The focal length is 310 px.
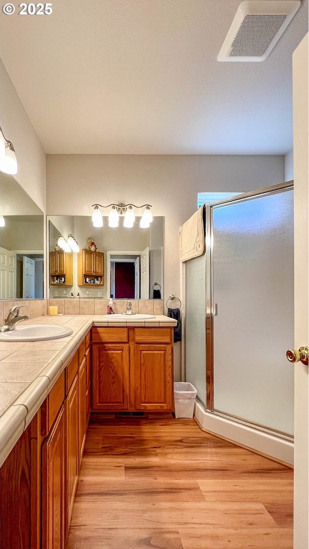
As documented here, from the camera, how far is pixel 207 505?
1.61m

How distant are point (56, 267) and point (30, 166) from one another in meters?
1.01

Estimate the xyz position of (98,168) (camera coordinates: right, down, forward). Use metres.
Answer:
(-0.57, -1.09, 3.21)

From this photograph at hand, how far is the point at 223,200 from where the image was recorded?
2383mm

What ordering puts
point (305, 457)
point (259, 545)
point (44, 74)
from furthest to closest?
point (44, 74) > point (259, 545) > point (305, 457)

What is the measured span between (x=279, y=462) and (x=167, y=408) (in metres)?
0.95

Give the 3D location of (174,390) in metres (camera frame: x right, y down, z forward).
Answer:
(0.19, 1.10, 2.95)

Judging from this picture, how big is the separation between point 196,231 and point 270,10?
1474 millimetres

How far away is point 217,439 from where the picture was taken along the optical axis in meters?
2.33

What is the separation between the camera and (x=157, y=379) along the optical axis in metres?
2.67

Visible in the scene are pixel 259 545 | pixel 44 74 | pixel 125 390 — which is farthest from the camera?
pixel 125 390

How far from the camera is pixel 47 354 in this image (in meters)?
1.23

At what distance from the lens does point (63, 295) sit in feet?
10.5

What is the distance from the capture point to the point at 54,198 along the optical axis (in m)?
3.17

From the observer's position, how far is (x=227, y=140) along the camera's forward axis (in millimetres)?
2939

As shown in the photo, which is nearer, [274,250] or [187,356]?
[274,250]

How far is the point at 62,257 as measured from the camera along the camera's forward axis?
3182mm

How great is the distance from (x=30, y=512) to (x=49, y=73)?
2.29m

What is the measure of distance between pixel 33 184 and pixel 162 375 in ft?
6.48

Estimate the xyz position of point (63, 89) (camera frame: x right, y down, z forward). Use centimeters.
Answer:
(-63, -129, 216)

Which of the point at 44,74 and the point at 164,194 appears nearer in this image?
the point at 44,74

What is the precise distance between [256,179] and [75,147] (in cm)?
189

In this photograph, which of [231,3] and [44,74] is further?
[44,74]
